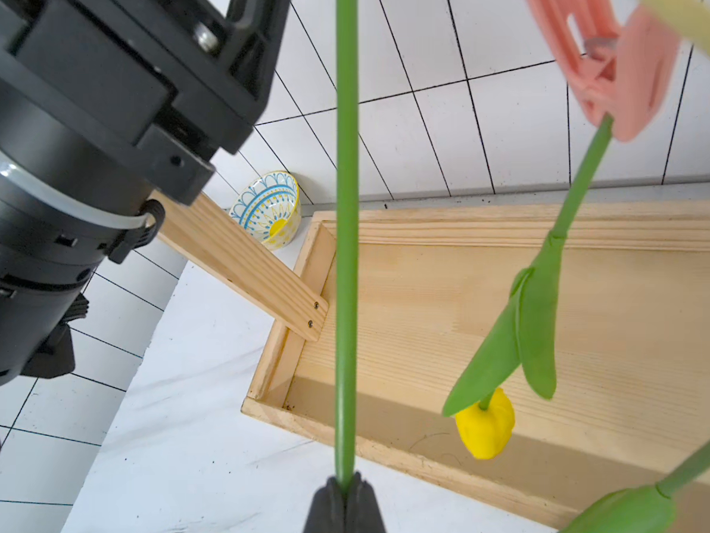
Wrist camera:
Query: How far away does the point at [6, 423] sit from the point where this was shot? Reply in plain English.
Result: The camera sees the point at [6, 423] at a depth of 0.511m.
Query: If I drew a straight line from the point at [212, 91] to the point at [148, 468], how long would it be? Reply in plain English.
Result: The vector from the point at [212, 91] to the point at [148, 468] has a length of 0.525m.
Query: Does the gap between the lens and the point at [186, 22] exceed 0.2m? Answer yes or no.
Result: No
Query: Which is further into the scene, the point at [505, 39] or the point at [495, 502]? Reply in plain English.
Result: Seen from the camera, of the point at [505, 39] and the point at [495, 502] the further one is the point at [505, 39].
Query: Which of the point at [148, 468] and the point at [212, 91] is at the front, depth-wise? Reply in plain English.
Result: The nearer to the camera, of the point at [148, 468] and the point at [212, 91], is the point at [212, 91].
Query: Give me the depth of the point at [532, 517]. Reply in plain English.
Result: The range from the camera to the point at [532, 517] is 0.265m.
